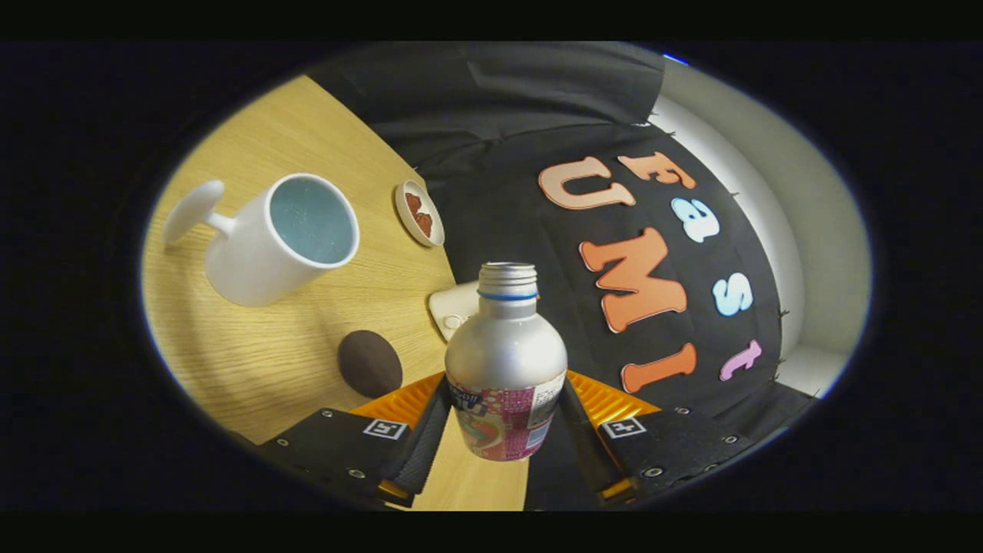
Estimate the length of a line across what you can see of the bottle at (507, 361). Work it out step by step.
Real size ≈ 5.9 cm
Edge pixels: (445, 361), (566, 361)
Size in pixels = 566 - 445 = 121 px
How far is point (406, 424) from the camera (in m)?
0.076
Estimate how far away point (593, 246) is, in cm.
79.6
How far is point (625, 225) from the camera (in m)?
0.781
